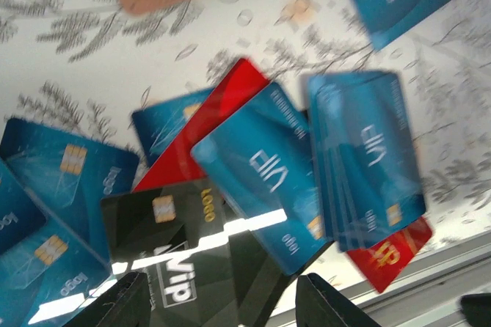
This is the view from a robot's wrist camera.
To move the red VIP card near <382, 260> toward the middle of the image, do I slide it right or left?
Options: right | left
left
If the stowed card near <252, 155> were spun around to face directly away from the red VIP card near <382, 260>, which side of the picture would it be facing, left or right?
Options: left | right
left
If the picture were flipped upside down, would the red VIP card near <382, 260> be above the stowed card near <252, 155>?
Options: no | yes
yes
